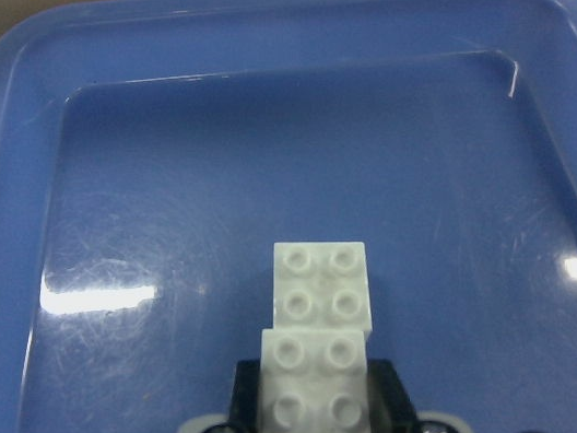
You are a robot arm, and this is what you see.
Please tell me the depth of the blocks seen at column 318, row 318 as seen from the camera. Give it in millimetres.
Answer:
168 millimetres
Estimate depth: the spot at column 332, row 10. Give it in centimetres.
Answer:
23.0 centimetres
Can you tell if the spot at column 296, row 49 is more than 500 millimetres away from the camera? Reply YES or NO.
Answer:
NO
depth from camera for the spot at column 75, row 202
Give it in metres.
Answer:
0.212 metres
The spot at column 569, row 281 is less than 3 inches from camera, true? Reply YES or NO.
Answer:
NO
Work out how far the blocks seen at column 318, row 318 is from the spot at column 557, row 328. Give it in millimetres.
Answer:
89 millimetres
